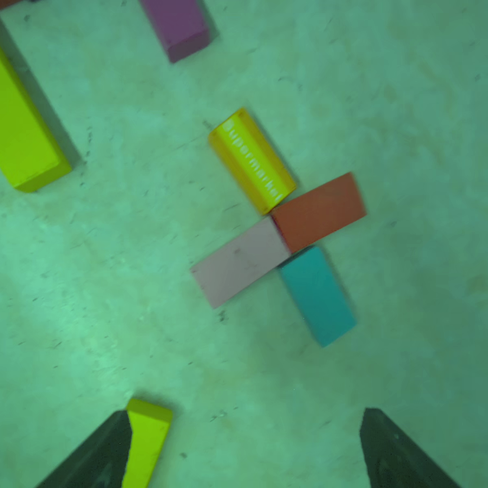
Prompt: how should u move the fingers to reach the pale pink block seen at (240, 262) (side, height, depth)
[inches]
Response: 0.3 left; 0.3 up; 3.5 forward

